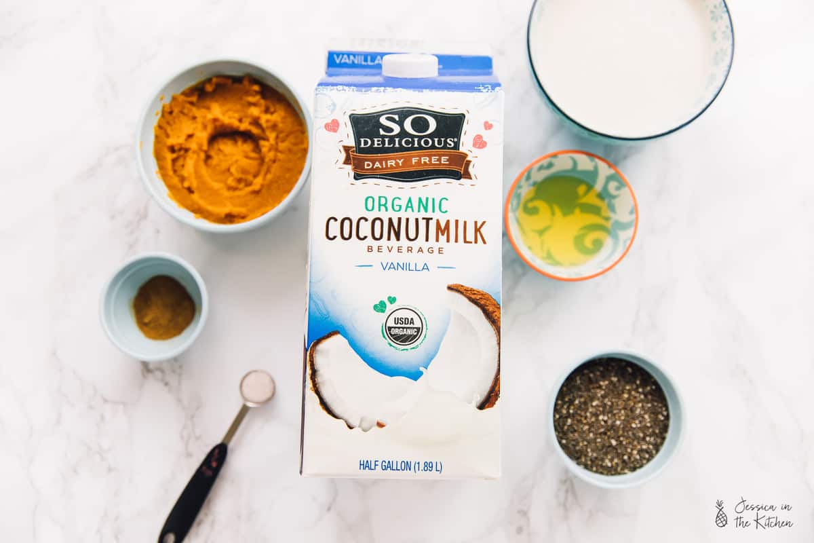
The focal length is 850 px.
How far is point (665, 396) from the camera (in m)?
0.51
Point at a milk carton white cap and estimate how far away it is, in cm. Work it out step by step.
Pixel: (410, 65)
Endpoints: (382, 65), (437, 65)
Span in the image = 437 - 382 = 55 px
Actual span ~ 2.9 cm
Depth = focal length * actual span / span in the image = 850 * 2.9 / 55 = 44.8 cm
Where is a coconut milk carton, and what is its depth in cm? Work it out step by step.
Pixel: (404, 269)
Endpoints: (401, 477), (408, 57)
Span in the image = sqrt((408 - 401)**2 + (477 - 57)**2) = 420 px
Actual span ~ 21.5 cm
Depth = focal length * actual span / span in the image = 850 * 21.5 / 420 = 43.5 cm
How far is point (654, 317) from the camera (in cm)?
54.6
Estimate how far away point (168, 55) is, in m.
0.55
